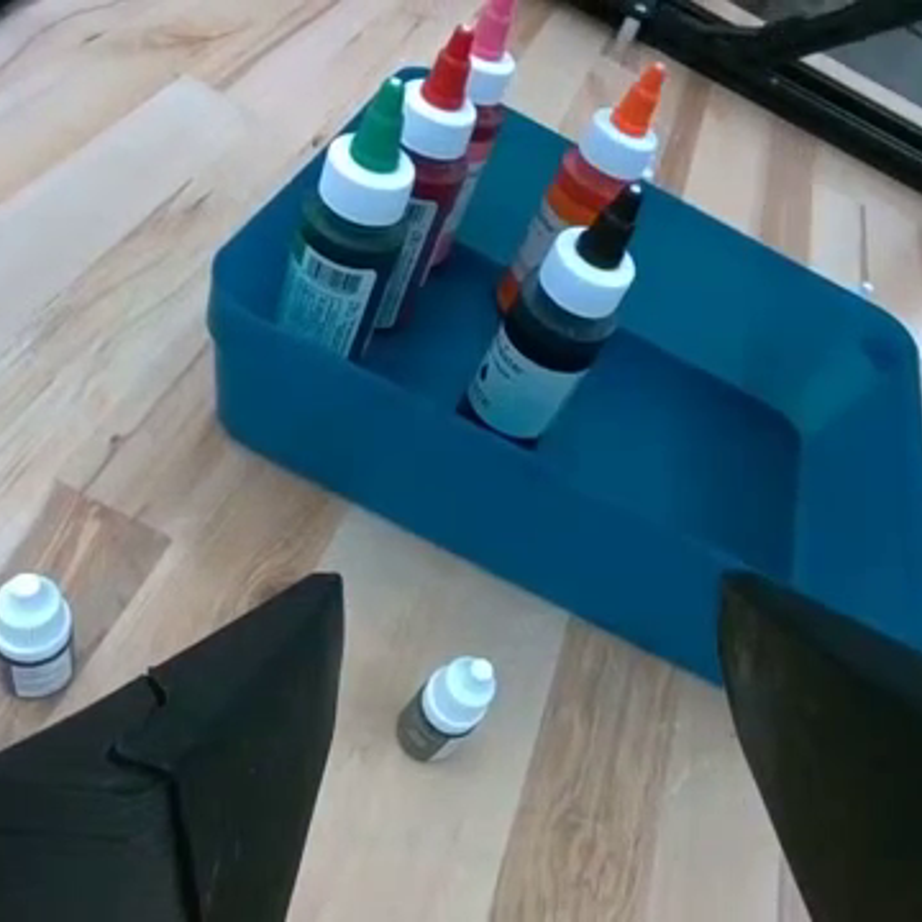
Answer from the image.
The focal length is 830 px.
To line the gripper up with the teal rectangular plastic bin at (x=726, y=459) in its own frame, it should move 11 centimetres right and 7 centimetres down.
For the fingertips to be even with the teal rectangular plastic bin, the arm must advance 27 centimetres.
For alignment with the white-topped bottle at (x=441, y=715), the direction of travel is left.
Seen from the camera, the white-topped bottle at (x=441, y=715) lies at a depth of 23 centimetres.
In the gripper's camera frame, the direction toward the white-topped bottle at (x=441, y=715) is down.
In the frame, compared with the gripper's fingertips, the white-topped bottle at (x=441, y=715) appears lower.
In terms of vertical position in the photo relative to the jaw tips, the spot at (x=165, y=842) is further down.
